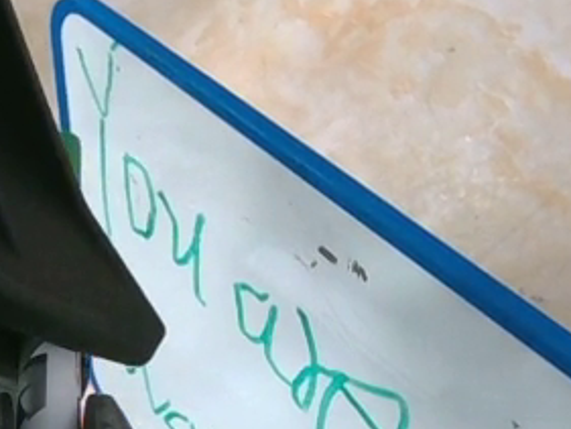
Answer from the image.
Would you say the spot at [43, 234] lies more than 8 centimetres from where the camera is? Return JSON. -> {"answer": true}
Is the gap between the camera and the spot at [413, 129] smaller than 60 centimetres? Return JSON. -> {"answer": true}
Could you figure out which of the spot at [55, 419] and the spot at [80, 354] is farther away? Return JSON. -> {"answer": "spot at [80, 354]"}
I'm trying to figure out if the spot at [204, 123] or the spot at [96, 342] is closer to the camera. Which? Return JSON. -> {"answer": "spot at [96, 342]"}
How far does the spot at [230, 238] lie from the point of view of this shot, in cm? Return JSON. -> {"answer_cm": 25.5}
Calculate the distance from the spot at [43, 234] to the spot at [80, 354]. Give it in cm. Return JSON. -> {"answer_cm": 2.1}
